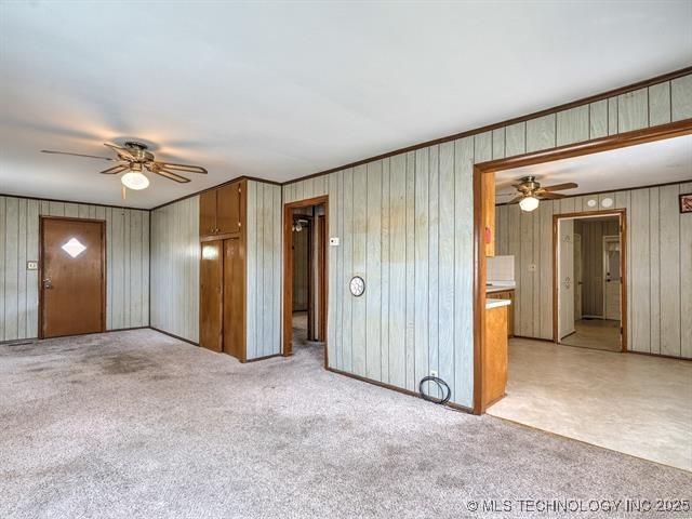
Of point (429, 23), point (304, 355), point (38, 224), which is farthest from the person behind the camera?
point (38, 224)

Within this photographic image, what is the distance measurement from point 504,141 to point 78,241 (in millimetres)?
7619

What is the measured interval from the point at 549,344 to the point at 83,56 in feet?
23.1

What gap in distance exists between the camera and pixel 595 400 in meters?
3.61

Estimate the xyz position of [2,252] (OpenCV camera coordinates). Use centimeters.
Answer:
(-588, -12, 630)

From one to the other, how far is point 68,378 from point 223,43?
4.27m

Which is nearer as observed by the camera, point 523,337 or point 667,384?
point 667,384

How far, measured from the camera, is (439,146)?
11.8 ft

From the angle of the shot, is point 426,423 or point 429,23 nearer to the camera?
point 429,23

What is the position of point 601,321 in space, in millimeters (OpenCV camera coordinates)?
(6557, 1594, 9430)

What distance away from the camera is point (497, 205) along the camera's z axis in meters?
7.23

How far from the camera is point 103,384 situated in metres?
4.09

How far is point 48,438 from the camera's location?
2.82 meters

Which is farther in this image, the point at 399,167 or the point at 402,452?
the point at 399,167

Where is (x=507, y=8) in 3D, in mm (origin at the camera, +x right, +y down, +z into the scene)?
(780, -1213, 1774)

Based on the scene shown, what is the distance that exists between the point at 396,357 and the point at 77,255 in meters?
6.58

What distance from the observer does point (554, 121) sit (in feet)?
9.50

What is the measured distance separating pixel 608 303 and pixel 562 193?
541cm

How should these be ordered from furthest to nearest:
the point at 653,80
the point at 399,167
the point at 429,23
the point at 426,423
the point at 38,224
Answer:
the point at 38,224
the point at 399,167
the point at 426,423
the point at 653,80
the point at 429,23

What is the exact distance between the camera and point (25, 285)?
6.52m

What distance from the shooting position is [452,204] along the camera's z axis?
11.4ft

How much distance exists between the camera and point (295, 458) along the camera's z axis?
2.51 metres

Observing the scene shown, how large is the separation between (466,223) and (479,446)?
6.00 feet
